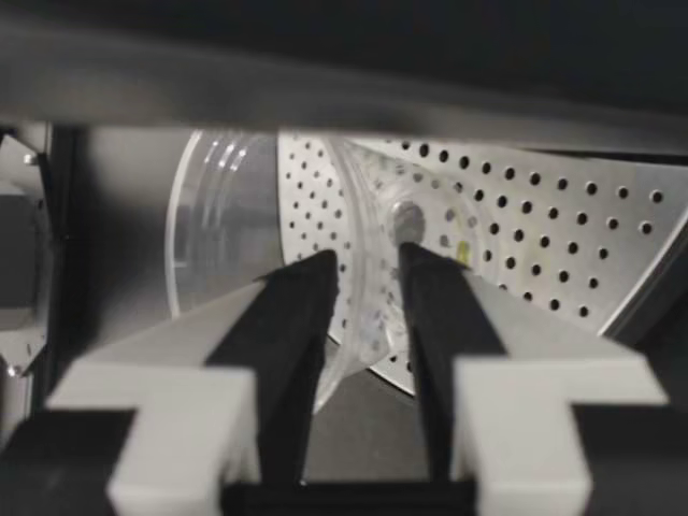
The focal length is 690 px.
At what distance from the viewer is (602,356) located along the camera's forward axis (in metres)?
0.069

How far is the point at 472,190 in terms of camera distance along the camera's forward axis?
21.9 cm

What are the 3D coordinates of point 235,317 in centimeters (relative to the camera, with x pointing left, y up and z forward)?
(1.3, -0.6, 8.6)

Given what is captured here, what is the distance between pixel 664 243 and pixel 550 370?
12.5 cm

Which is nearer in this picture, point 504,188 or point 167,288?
point 504,188

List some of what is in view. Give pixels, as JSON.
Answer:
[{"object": "rim wall", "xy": [360, 324]}]

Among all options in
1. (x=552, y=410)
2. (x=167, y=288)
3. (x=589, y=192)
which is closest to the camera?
(x=552, y=410)

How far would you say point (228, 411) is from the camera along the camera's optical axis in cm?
6.3

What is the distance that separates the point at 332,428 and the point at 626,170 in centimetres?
19.0

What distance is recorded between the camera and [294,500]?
62 mm

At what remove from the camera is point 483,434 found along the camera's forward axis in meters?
0.059

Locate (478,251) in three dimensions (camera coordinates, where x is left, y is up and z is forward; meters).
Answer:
(-0.044, 0.005, 0.217)

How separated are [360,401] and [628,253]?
0.155 meters

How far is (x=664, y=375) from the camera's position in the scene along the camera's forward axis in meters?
0.205

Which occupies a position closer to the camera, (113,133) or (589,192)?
(589,192)

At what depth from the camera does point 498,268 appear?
0.213 metres

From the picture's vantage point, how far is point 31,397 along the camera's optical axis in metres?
0.627
